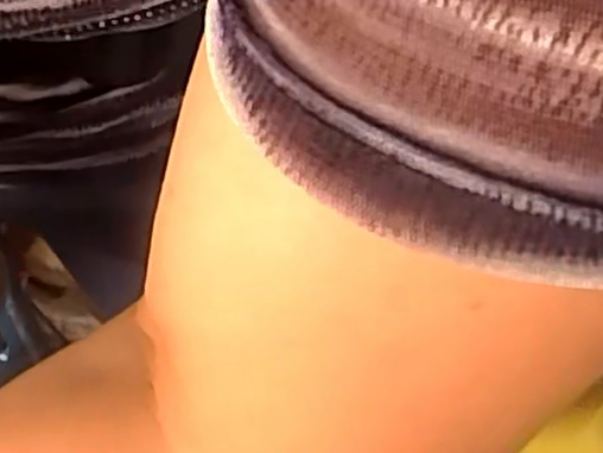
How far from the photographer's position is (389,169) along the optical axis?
0.113 m

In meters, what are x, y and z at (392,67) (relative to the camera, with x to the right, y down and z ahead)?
(0.011, -0.021, 0.109)

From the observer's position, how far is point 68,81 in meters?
0.298

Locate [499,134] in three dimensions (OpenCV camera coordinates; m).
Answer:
(0.024, -0.012, 0.107)

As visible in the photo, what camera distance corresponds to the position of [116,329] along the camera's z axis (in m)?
0.197

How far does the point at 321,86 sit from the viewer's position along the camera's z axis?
11.5 cm

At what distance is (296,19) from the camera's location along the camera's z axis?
11.6 cm

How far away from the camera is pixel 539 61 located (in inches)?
3.95

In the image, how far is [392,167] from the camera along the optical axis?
11.3 centimetres

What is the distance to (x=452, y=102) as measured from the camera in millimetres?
107

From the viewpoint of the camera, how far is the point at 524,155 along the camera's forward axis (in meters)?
0.107
